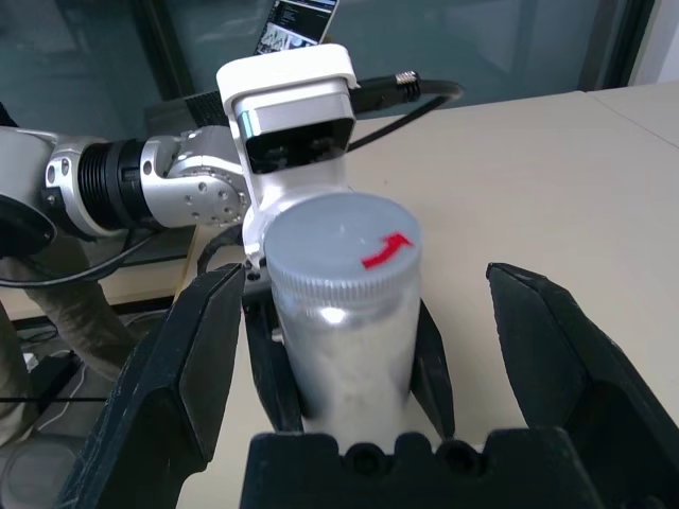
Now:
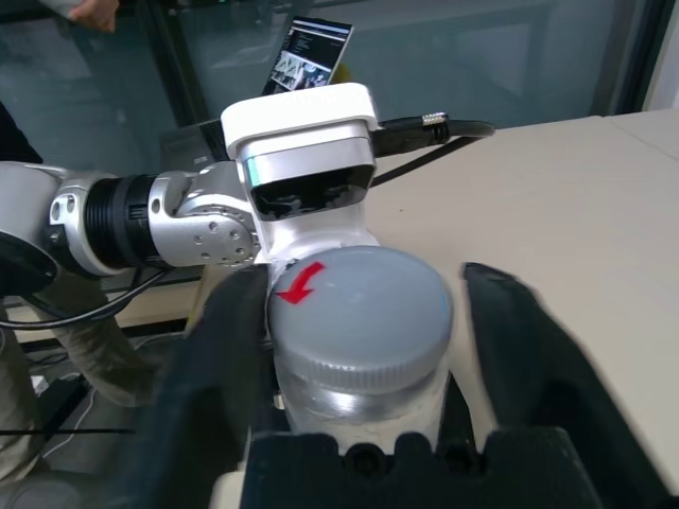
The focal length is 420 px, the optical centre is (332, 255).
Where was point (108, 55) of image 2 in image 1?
[89, 26]
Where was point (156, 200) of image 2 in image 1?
[147, 163]
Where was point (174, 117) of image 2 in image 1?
[159, 91]
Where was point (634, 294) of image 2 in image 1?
[605, 258]
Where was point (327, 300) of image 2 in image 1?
[304, 236]
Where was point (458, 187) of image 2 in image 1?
[443, 159]
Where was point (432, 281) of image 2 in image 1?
[400, 220]
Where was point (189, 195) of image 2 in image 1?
[179, 157]
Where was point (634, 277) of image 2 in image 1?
[606, 243]
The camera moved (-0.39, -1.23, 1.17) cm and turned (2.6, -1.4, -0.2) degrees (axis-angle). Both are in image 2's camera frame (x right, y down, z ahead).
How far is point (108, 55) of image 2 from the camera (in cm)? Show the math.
Same point in image 1: (89, 26)
Lens distortion: small
Without the rotation = (89, 26) rotated by (-2.6, 1.4, 0.2) degrees = (109, 52)
Parallax in y = 52 − 55 = -3 px, too small to triangulate
Depth ≈ 113.1 cm
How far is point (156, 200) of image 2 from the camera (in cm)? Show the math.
Same point in image 1: (147, 163)
Lens distortion: small
Without the rotation = (147, 163) rotated by (-2.6, 1.4, 0.2) degrees = (161, 183)
Parallax in y = 183 − 200 = -17 px
Pixels from centre = 183 − 255 = -72 px
Depth = (focal length × move down − pixels from centre × move ahead) ÷ parallax = (420 × (-1.23) − (-72) × 1.17) ÷ (-17) = (-516.6 − (-84.24)) ÷ (-17) = -432.36 ÷ (-17) = 25.4 cm
